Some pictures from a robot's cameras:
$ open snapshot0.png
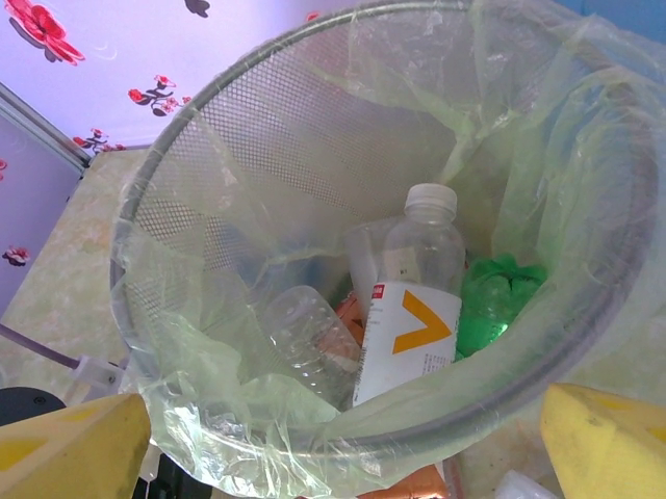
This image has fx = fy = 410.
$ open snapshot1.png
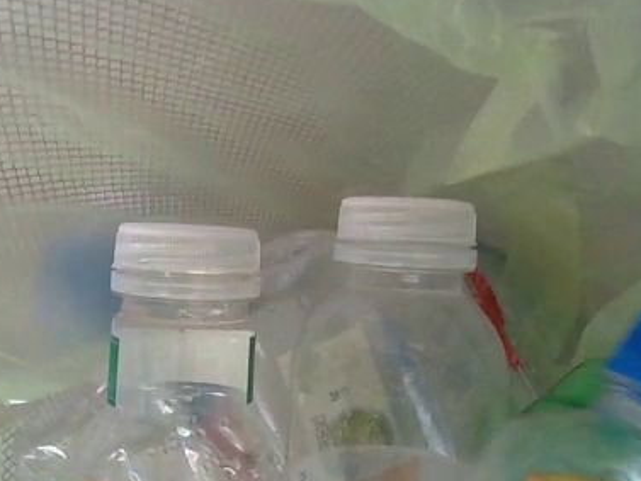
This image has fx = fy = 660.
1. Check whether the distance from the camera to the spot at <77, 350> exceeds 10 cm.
Yes.
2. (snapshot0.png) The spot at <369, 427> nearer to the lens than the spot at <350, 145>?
Yes.
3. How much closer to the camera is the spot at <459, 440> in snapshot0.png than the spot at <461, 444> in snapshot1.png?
5.9 cm.
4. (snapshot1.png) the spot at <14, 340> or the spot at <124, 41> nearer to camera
The spot at <124, 41>.
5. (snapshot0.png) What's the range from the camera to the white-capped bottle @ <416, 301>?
28.8 cm.
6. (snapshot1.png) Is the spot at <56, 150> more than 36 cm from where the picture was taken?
No.
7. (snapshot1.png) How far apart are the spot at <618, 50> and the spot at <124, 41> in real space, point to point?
11.5 cm.
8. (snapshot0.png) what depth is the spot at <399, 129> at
31.5 cm.
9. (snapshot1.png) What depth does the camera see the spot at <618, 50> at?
11.1 cm.
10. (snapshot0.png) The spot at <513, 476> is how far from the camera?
30.4 cm.
